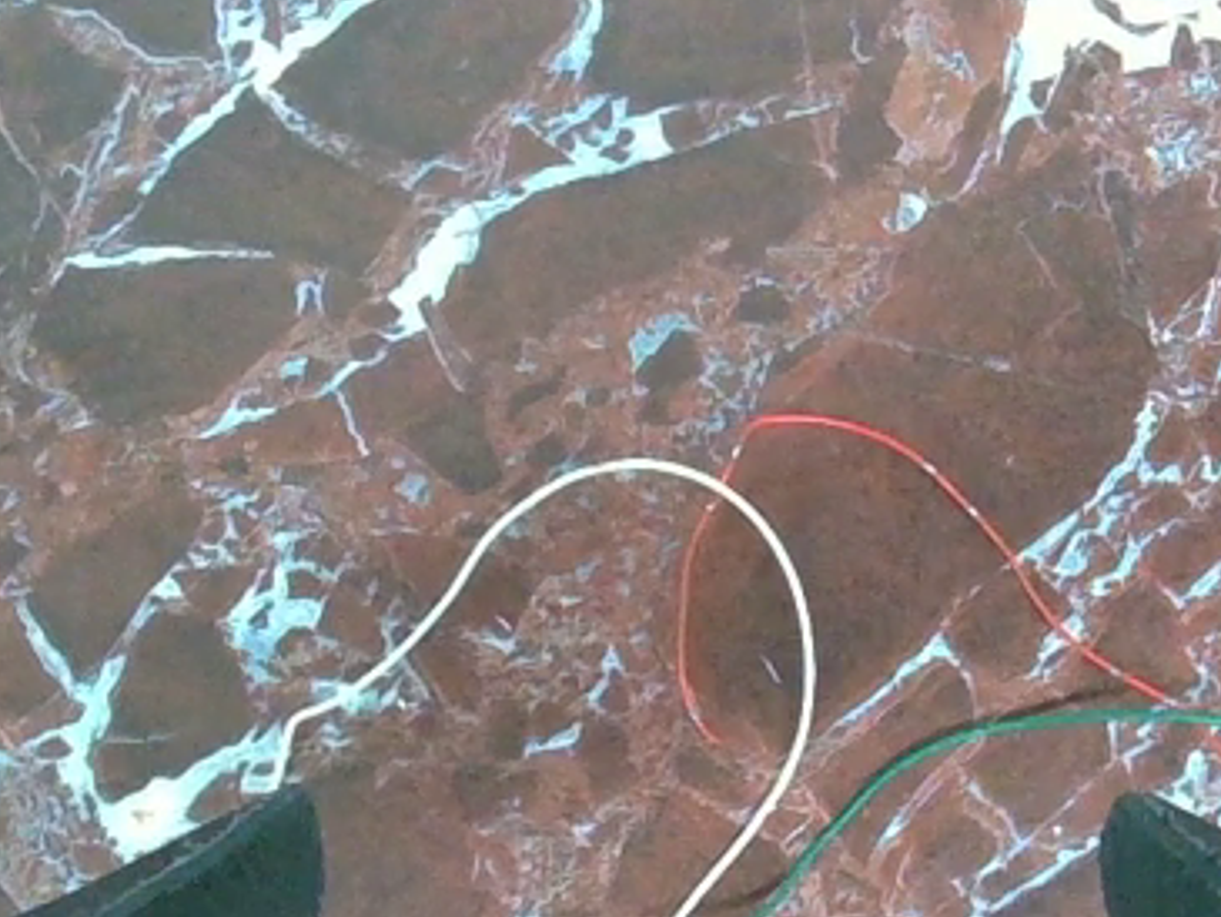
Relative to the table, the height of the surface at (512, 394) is 0.0 cm.
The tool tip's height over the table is 15.4 cm.
